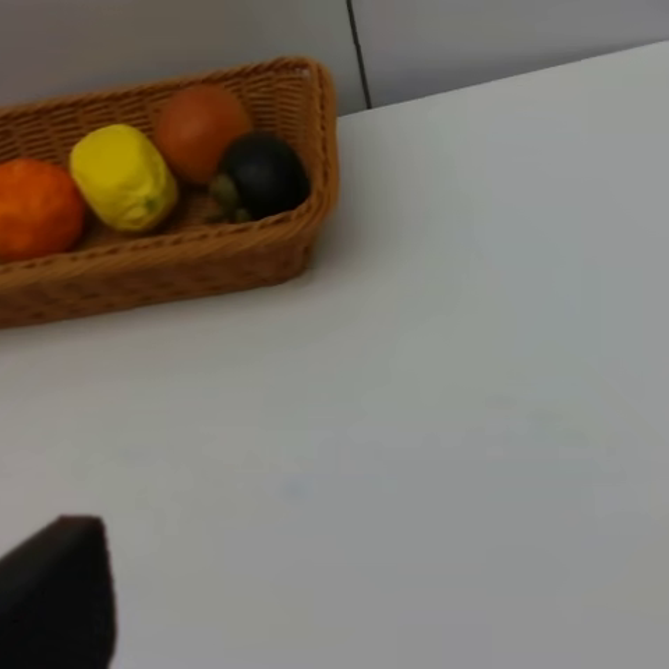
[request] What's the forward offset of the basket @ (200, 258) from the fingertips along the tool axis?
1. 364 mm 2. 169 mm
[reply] 1
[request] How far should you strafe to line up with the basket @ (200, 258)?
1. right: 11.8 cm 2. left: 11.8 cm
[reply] 2
